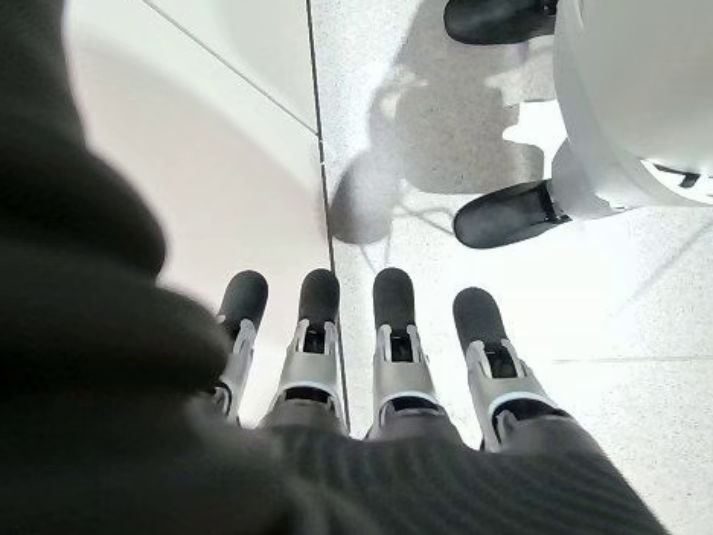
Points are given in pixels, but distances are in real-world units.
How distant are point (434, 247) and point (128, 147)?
40.0cm

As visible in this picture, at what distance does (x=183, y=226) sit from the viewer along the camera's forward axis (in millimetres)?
259

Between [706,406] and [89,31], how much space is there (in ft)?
2.06

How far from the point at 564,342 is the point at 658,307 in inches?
3.88

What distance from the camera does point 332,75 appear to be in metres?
0.58

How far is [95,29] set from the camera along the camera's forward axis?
0.675 feet

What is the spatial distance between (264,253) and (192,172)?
98mm

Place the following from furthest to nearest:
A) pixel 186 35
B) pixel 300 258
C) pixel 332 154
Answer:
1. pixel 332 154
2. pixel 300 258
3. pixel 186 35

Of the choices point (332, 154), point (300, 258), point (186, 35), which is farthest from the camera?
point (332, 154)

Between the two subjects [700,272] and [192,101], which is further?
[700,272]

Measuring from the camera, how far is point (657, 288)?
0.51m

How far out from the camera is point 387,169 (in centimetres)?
56.9

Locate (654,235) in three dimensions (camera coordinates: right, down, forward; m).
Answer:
(0.312, -0.033, 0.507)

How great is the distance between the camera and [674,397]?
50.8cm

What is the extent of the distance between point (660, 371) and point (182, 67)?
54.5cm

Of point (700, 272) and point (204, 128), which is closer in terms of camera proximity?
point (204, 128)

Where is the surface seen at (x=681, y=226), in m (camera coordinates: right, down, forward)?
(0.334, -0.042, 0.500)

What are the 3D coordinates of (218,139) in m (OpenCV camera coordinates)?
(-0.094, -0.087, 0.304)

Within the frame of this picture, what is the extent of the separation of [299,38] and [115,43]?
295 mm

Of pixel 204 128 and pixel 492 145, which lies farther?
pixel 492 145

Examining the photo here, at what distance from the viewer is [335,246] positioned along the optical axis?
583mm

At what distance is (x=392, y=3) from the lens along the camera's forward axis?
1.854 feet

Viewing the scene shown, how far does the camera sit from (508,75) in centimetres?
54.0
